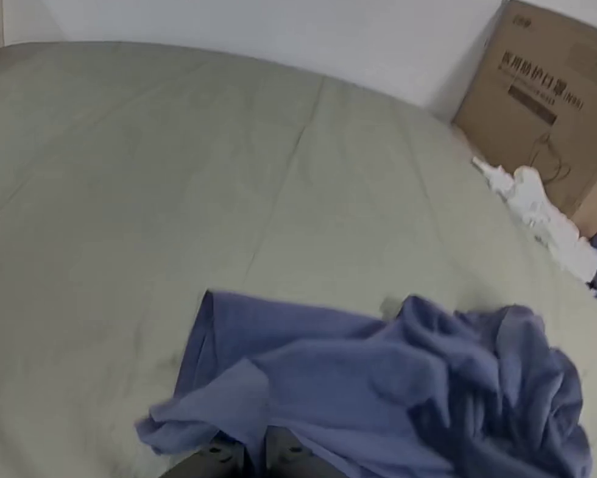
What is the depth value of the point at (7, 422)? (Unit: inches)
Around 5.5 inches.
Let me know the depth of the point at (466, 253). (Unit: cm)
I'd estimate 44.9 centimetres.
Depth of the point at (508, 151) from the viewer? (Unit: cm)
85.4 centimetres, roughly.
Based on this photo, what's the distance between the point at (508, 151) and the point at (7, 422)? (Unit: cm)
Approximately 111.2 centimetres.
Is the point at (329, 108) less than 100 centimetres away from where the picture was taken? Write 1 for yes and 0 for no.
1
